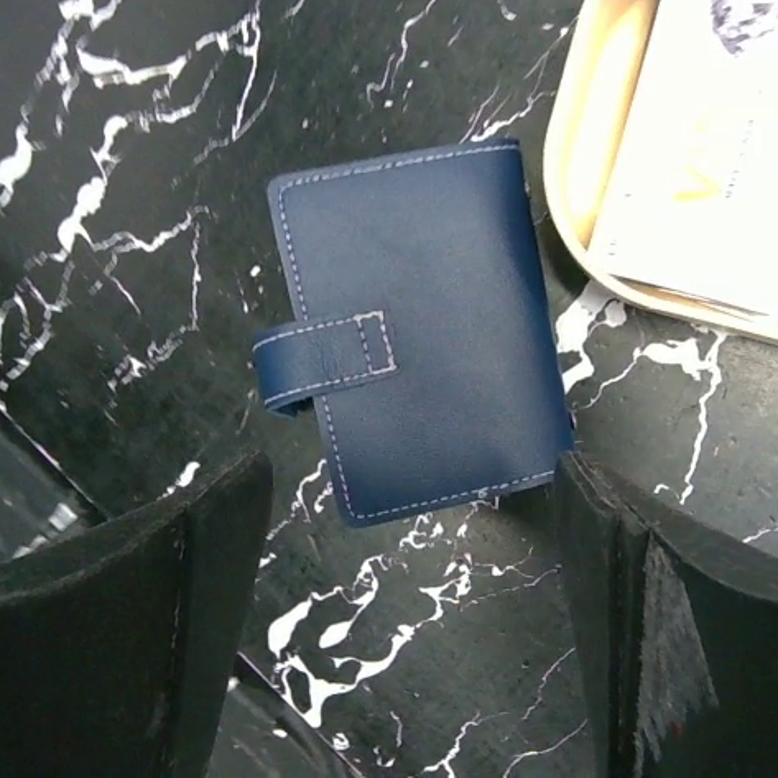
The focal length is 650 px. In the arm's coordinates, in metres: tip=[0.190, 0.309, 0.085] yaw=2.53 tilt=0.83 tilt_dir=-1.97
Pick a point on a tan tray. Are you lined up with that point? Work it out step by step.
Tan tray: at (604, 58)
Spot straight below the gripper: (445, 437)
Gap right in the image ≈ 0.043 m
Gap up in the image ≈ 0.106 m
Image right, in the arm's axes = (cos(yaw), sin(yaw)) = (cos(2.53), sin(2.53)) = (-0.819, 0.574)
Image up, in the arm's axes = (-sin(yaw), cos(yaw)) = (-0.574, -0.819)
Move = gap right × image right + gap up × image up = 0.043 × (-0.819, 0.574) + 0.106 × (-0.574, -0.819) = (-0.096, -0.062) m
Goal = tip + move = (0.190, 0.309) + (-0.096, -0.062) = (0.094, 0.247) m
Distance to move = √((-0.096)² + (-0.062)²) = 0.114 m
Lined up (within 0.02 m)? 0.114 ≥ 0.02, so no
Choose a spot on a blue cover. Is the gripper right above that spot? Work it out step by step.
Blue cover: at (418, 346)
Spot straight below the gripper: (445, 437)
Gap right in the image ≈ -0.008 m
Gap up in the image ≈ 0.026 m
Image right, in the arm's axes = (cos(yaw), sin(yaw)) = (cos(2.53), sin(2.53)) = (-0.819, 0.574)
Image up, in the arm's axes = (-sin(yaw), cos(yaw)) = (-0.574, -0.819)
Move = gap right × image right + gap up × image up = -0.008 × (-0.819, 0.574) + 0.026 × (-0.574, -0.819) = (-0.008, -0.026) m
Goal = tip + move = (0.190, 0.309) + (-0.008, -0.026) = (0.182, 0.283) m
Distance to move = √((-0.008)² + (-0.026)²) = 0.027 m
Lined up (within 0.02 m)? 0.027 ≥ 0.02, so no
